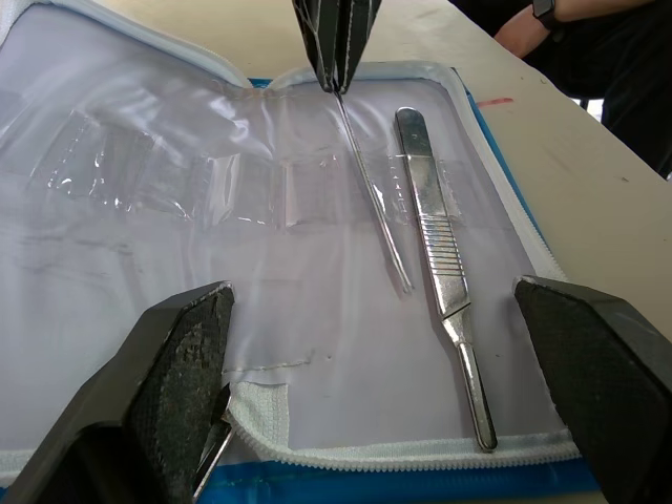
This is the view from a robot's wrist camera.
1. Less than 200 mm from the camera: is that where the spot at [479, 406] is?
Yes.
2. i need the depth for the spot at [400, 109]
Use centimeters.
Roughly 17.2 cm.
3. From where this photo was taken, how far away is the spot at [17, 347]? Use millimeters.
Roughly 95 mm.
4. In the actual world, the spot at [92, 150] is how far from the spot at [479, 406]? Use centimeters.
Roughly 14.5 cm.
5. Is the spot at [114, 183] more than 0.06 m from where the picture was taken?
Yes.
